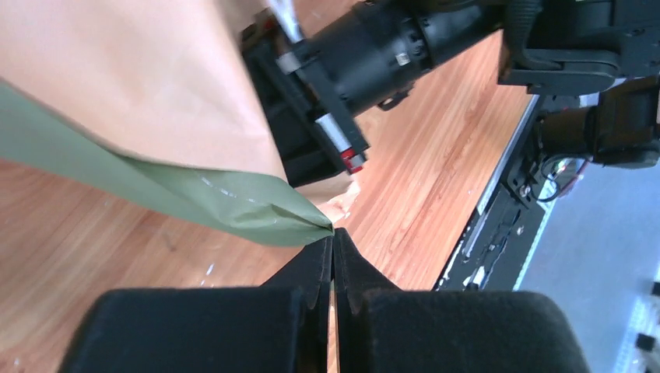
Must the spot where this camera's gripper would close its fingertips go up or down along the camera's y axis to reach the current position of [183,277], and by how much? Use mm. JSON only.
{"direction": "down", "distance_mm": 45}

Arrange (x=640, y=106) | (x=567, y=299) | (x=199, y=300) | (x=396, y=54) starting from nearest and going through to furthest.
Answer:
(x=199, y=300), (x=396, y=54), (x=640, y=106), (x=567, y=299)

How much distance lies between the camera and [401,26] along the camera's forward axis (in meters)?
0.181

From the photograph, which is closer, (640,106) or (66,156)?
(66,156)

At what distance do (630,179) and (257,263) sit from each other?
0.673 metres

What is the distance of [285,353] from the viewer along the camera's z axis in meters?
0.033

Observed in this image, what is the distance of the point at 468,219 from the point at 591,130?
6.67 inches

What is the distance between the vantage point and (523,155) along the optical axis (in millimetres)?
426

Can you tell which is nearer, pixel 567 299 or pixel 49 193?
pixel 49 193

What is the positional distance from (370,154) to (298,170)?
3.99 inches

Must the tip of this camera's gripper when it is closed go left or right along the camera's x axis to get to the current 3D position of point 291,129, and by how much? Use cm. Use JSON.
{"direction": "left", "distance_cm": 2.8}

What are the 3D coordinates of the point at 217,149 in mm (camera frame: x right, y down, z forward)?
(-50, -17, 143)

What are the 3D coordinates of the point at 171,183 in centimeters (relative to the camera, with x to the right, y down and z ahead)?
(-6.6, -0.3, 13.4)

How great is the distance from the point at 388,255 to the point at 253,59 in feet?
0.747

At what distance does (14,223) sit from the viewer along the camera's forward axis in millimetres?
198

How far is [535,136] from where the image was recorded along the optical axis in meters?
0.433

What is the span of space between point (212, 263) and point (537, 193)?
0.411 metres

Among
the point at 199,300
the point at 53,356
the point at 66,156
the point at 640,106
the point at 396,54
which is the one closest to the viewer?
the point at 199,300

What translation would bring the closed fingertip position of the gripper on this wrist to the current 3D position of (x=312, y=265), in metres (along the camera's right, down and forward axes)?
(-0.006, 0.003, -0.054)

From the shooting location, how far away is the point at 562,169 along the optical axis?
0.469 meters

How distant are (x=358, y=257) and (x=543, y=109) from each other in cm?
45.8

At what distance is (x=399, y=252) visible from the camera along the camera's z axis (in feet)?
1.120

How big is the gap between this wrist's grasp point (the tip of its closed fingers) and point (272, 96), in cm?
9.6

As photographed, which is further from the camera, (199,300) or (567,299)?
(567,299)

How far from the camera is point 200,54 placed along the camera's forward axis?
150 millimetres

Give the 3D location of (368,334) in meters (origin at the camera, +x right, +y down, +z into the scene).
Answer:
(0.003, 0.015, 0.035)

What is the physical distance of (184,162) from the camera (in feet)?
0.442
